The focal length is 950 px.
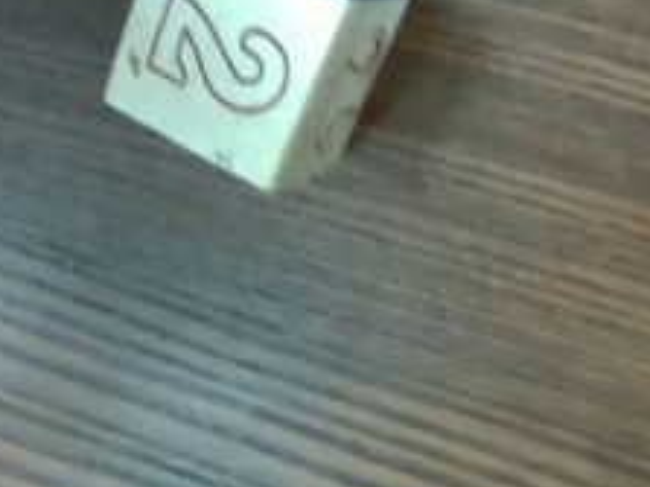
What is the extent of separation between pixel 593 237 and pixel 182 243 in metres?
0.07

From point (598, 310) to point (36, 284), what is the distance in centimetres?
11.0

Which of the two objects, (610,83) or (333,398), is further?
(333,398)

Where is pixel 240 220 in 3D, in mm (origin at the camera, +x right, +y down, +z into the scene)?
(-14, -4, 174)

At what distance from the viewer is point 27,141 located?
18.5 centimetres

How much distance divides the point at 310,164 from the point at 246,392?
58mm

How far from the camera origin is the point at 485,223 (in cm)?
15.7

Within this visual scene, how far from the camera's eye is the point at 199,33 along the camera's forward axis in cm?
13.4

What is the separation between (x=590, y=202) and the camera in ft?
0.49

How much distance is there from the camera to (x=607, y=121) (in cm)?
14.5

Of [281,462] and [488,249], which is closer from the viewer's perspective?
[488,249]

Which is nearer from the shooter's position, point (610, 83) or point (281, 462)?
point (610, 83)

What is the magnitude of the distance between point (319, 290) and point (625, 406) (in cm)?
5.8

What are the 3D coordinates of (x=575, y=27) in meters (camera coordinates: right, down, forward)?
(0.039, -0.033, 0.143)

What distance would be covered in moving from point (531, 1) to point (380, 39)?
24 mm

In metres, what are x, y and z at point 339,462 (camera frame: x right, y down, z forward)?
(0.003, 0.042, 0.181)

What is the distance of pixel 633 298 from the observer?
15.1cm

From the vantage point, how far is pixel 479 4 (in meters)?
0.15

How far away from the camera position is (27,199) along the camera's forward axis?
0.19 metres

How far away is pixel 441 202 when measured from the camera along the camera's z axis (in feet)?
0.52

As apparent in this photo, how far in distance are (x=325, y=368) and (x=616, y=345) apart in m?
0.05
